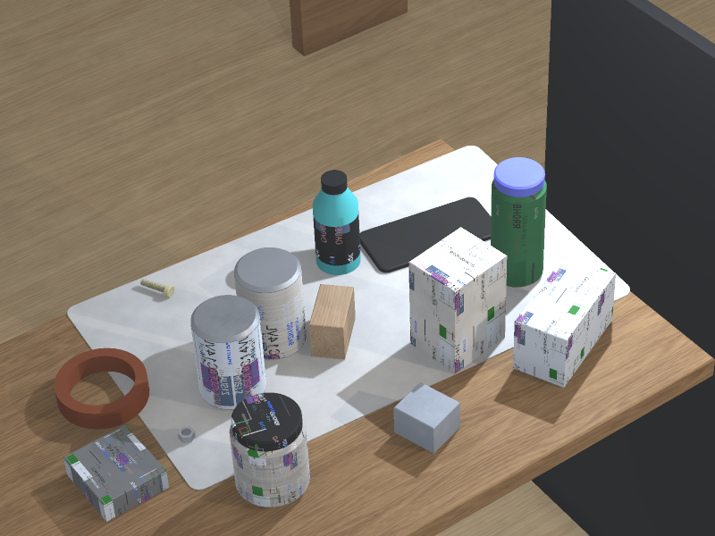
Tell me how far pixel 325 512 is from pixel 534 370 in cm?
29.5

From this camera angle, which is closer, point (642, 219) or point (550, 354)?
point (550, 354)

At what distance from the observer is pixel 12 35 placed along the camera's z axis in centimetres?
397.3

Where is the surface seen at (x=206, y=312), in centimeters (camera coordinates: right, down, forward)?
(-16.2, 4.7, 195.7)

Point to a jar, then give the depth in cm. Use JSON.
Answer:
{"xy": [269, 449], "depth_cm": 183.3}

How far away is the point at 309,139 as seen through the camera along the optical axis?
12.001 ft

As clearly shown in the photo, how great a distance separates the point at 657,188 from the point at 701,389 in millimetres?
293

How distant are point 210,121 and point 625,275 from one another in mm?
1439

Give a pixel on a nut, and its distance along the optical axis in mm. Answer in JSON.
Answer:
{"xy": [186, 431], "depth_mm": 1974}

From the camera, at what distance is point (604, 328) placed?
81.43 inches

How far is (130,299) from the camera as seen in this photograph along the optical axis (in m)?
2.140

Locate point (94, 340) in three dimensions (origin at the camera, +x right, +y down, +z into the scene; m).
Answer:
(-0.300, 0.083, 2.090)

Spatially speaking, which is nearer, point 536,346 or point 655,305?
point 536,346

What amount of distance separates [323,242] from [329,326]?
0.475ft

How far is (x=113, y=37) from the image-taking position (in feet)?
12.965

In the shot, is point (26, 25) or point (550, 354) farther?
point (26, 25)

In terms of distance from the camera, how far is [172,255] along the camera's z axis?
340.8 centimetres

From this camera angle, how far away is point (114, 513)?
1888mm

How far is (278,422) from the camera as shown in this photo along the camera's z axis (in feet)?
6.057
